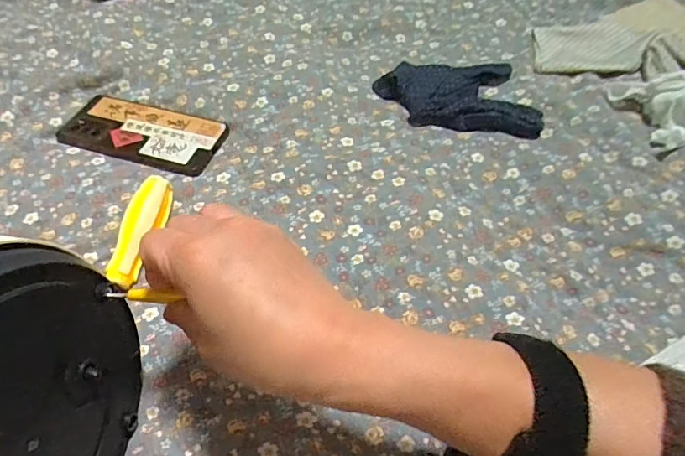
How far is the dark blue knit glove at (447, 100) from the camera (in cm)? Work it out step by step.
Opposite edges: (376, 94), (542, 113)
Real span ≈ 17.4 cm
Span in pixels = √((542 − 376)² + (113 − 94)²) = 167 px
Focal length ≈ 470 px
Distance from the camera = focal length × real span / span in pixels = 470 × 17.4 / 167 = 49.0 cm
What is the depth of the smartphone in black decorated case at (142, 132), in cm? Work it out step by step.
Opposite edges: (69, 118), (216, 152)
Real span ≈ 15.5 cm
Span in pixels = √((216 − 69)² + (152 − 118)²) = 151 px
Distance from the camera = focal length × real span / span in pixels = 470 × 15.5 / 151 = 48.2 cm
